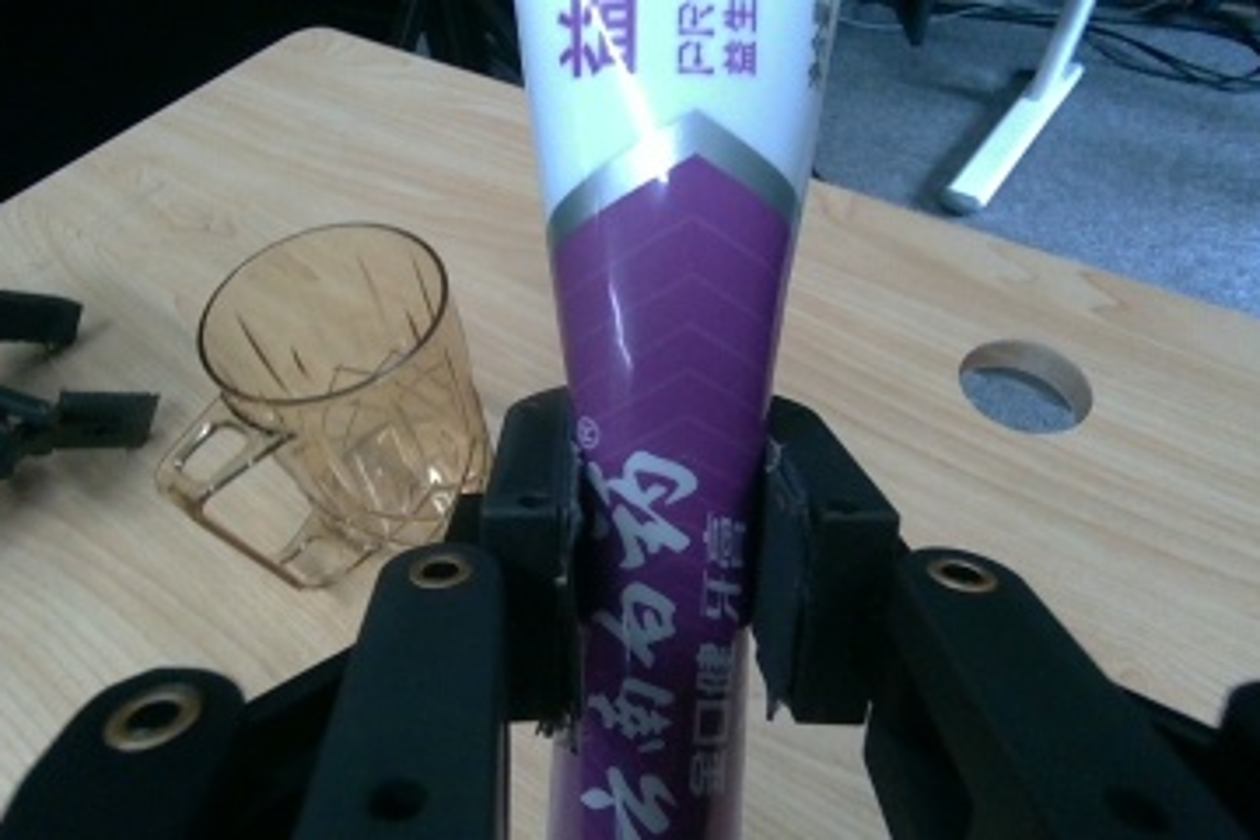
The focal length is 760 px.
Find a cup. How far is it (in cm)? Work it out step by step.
Location: (330, 327)
Edge pixels: (262, 252), (359, 566)
Apparent span = √((359 − 262)² + (566 − 252)²) = 329 px
True span ≈ 11.8 cm
Distance = focal length × true span / apparent span = 760 × 11.8 / 329 = 27.3 cm
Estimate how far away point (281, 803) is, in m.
0.06
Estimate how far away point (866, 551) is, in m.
0.07
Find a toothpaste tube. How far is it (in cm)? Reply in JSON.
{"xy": [677, 85], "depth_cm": 7.3}
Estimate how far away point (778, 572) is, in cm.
8.4
